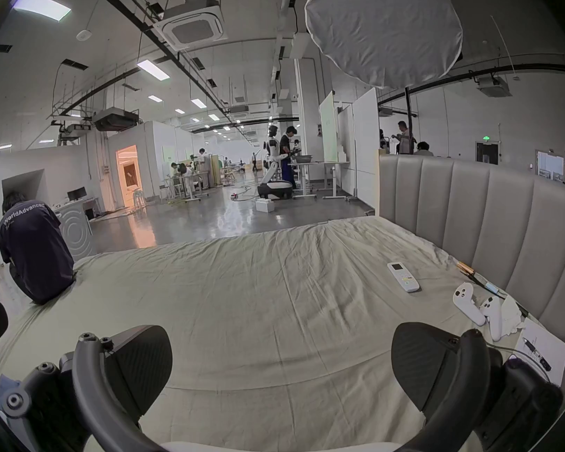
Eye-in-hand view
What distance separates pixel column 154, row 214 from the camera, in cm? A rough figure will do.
Around 433 centimetres

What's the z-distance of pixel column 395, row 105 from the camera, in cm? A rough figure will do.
Around 706 centimetres

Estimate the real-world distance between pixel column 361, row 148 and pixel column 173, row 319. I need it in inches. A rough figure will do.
Around 129 inches

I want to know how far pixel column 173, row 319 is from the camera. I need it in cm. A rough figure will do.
Around 43 centimetres

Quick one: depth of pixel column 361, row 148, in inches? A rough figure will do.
Around 114 inches

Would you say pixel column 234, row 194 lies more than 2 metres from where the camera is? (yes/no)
Yes

